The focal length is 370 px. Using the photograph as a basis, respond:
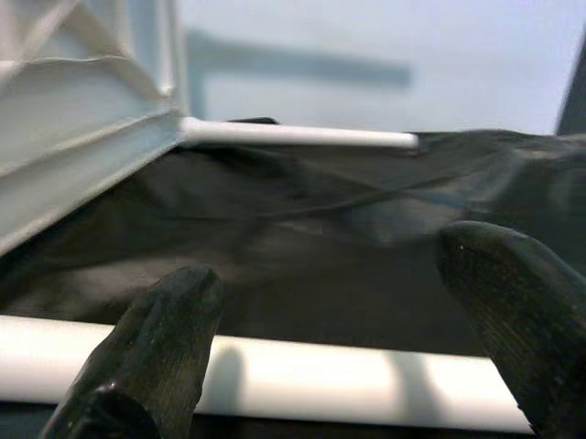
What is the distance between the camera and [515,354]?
0.232 feet

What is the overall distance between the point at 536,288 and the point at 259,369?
0.331ft

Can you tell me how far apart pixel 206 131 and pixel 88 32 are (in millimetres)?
220

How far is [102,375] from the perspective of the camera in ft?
0.19

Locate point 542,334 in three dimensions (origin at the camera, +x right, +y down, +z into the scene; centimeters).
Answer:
(4.3, 2.1, 6.3)

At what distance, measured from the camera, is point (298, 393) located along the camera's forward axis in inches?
5.25

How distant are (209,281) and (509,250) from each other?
0.07 metres

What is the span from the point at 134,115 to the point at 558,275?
43.5cm

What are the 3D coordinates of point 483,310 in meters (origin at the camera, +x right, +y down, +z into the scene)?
(0.042, 0.021, 0.081)

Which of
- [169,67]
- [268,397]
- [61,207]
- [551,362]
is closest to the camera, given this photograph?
[551,362]

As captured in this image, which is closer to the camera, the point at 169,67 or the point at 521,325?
the point at 521,325

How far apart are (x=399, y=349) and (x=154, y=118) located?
41.5 cm

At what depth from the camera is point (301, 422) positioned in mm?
140

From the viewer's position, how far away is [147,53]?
0.42 m

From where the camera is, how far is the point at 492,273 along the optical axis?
78 mm

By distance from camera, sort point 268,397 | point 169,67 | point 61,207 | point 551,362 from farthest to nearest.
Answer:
point 169,67, point 61,207, point 268,397, point 551,362

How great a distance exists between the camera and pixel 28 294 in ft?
0.68

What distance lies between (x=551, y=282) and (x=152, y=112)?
0.47 metres

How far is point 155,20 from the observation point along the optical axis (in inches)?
17.02

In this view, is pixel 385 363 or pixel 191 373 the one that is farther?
pixel 385 363

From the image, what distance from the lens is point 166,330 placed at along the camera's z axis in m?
0.07

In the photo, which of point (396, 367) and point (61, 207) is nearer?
point (396, 367)

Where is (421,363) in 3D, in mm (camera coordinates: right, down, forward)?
(50, 58, 144)
